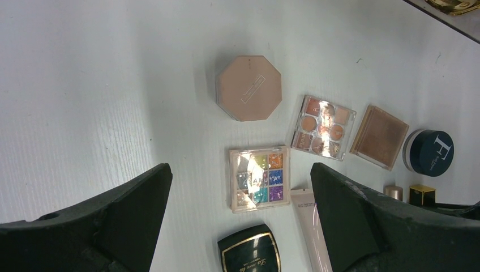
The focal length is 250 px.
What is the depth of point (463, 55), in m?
0.356
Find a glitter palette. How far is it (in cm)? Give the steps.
Location: (258, 164)
Endpoints: (259, 148), (260, 208)
Span in the image = √((260 − 259)² + (208 − 148)²) = 60 px
Actual span ≈ 7.1 cm
Distance from the camera = focal length × actual span / span in the image = 250 × 7.1 / 60 = 29.6 cm
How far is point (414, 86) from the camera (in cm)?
33.6
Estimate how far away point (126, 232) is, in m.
0.092
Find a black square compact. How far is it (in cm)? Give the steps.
Location: (249, 249)
Endpoints: (220, 255), (276, 247)
Span in the image = √((276 − 220)² + (255 − 247)²) = 57 px
Actual span ≈ 6.5 cm
Distance from the camera = focal length × actual span / span in the image = 250 × 6.5 / 57 = 28.5 cm
